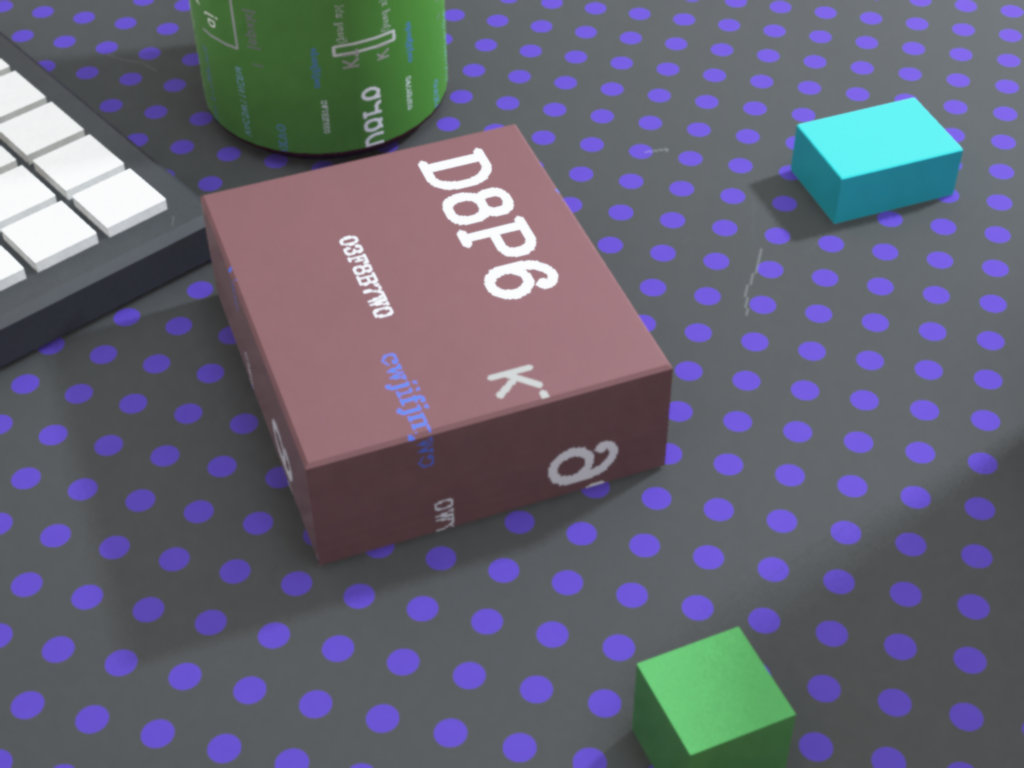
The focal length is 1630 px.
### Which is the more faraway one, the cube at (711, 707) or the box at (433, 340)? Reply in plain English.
Given the cube at (711, 707) and the box at (433, 340), the farther one from the lens is the box.

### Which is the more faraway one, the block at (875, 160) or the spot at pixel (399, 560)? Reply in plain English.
Given the block at (875, 160) and the spot at pixel (399, 560), the farther one from the lens is the block at (875, 160).

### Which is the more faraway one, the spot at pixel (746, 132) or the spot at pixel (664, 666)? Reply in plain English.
Given the spot at pixel (746, 132) and the spot at pixel (664, 666), the farther one from the lens is the spot at pixel (746, 132).

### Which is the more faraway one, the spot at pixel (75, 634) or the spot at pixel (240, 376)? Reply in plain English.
Given the spot at pixel (75, 634) and the spot at pixel (240, 376), the farther one from the lens is the spot at pixel (240, 376).

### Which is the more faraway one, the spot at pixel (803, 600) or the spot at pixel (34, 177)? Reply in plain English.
Given the spot at pixel (803, 600) and the spot at pixel (34, 177), the farther one from the lens is the spot at pixel (34, 177).

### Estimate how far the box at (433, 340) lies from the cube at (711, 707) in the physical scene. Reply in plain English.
The box at (433, 340) lies at a distance from the cube at (711, 707) of about 3.8 in.

